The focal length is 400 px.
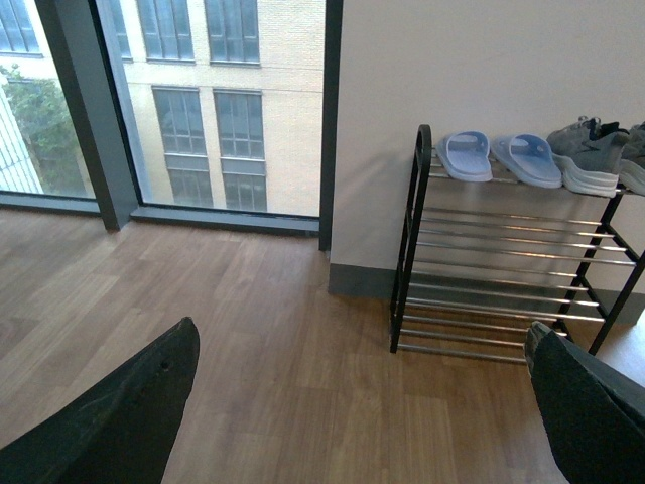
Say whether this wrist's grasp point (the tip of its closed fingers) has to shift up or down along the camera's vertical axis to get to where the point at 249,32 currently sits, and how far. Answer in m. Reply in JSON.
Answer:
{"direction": "up", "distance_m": 0.707}

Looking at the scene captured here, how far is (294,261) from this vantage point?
1355 millimetres

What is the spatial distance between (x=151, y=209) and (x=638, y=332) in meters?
1.691

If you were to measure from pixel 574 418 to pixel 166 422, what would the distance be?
8.4 centimetres

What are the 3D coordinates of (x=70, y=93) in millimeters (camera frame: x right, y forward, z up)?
(-827, 1305, 504)

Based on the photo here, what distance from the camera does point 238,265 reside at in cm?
133.3

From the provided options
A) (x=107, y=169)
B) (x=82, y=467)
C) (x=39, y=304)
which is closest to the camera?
(x=82, y=467)

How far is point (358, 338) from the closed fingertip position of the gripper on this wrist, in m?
0.983

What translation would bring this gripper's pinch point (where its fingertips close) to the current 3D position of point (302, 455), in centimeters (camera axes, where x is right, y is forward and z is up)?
(-4.8, 69.5, -39.3)

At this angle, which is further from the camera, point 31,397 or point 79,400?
point 31,397

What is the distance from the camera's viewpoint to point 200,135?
149.4 centimetres

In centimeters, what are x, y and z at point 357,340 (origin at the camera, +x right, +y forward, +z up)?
(9.1, 105.0, -24.3)

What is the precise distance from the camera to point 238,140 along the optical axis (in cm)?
148.3

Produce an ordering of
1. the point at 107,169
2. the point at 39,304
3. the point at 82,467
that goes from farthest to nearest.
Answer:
the point at 107,169, the point at 39,304, the point at 82,467

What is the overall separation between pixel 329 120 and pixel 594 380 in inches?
44.03

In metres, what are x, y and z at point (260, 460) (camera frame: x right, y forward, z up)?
(-0.122, 0.790, -0.421)

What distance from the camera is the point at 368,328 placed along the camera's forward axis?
3.569ft

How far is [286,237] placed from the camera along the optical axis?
1.485 m

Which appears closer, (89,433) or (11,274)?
(89,433)

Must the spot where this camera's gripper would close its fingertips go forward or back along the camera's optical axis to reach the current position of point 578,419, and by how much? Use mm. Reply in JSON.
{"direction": "back", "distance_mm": 22}

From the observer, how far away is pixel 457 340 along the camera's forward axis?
3.426 feet

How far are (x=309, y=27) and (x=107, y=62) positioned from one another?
0.702m

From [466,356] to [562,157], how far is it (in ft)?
1.686

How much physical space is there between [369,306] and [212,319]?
0.445m

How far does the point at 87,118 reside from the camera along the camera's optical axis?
1.336m

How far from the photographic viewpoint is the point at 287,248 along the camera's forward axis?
142.0 cm
